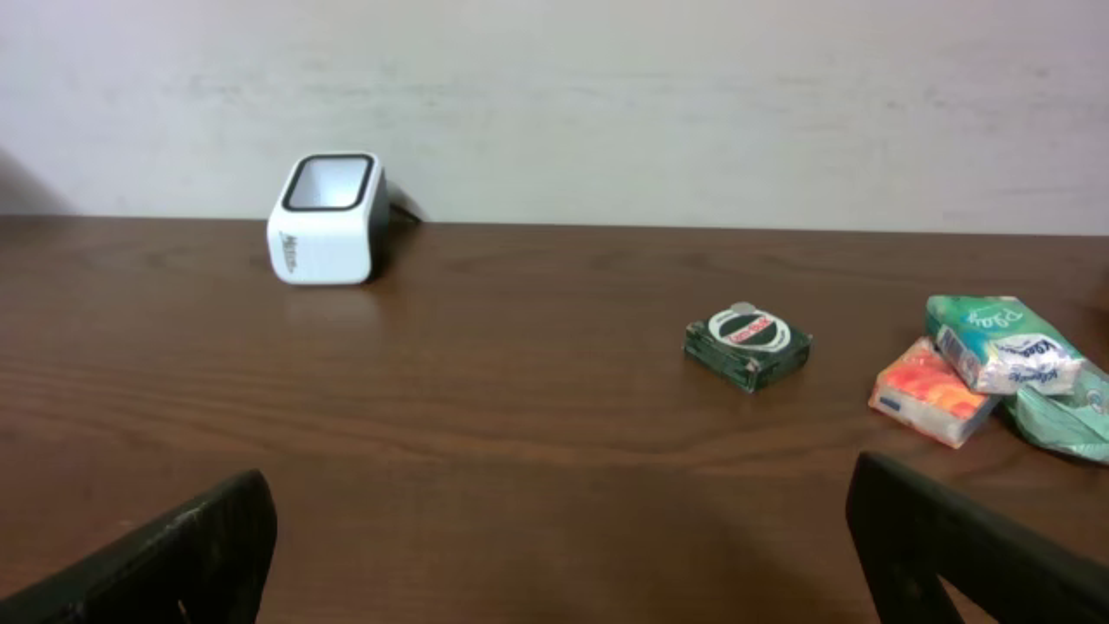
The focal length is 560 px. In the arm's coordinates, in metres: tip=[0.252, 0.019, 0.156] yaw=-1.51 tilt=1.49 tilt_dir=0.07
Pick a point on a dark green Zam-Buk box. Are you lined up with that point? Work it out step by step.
Dark green Zam-Buk box: at (745, 344)
Where the gripper would land if lowered vertically: below the image
Error right in the image ≈ 0.130 m
Error up in the image ≈ 0.260 m
Image right, in the arm's axes = (cos(yaw), sin(yaw)) = (cos(-1.51), sin(-1.51)) = (0.061, -0.998)
Image up, in the arm's axes = (-sin(yaw), cos(yaw)) = (0.998, 0.061)
Move = error right × image right + error up × image up = 0.130 × (0.061, -0.998) + 0.260 × (0.998, 0.061) = (0.267, -0.114) m
Target = tip + move = (0.252, 0.019) + (0.267, -0.114) = (0.519, -0.095) m
Distance to move = √(0.267² + (-0.114)²) = 0.290 m
Lined up (within 0.02 m)? 0.290 ≥ 0.02, so no
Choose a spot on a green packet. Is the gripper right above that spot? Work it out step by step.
Green packet: at (1061, 422)
Where the gripper would land if lowered vertically: below the image
Error right in the image ≈ 0.287 m
Error up in the image ≈ 0.182 m
Image right, in the arm's axes = (cos(yaw), sin(yaw)) = (cos(-1.51), sin(-1.51)) = (0.061, -0.998)
Image up, in the arm's axes = (-sin(yaw), cos(yaw)) = (0.998, 0.061)
Move = error right × image right + error up × image up = 0.287 × (0.061, -0.998) + 0.182 × (0.998, 0.061) = (0.199, -0.275) m
Target = tip + move = (0.252, 0.019) + (0.199, -0.275) = (0.451, -0.256) m
Distance to move = √(0.199² + (-0.275)²) = 0.339 m
Lined up (within 0.02 m)? 0.339 ≥ 0.02, so no
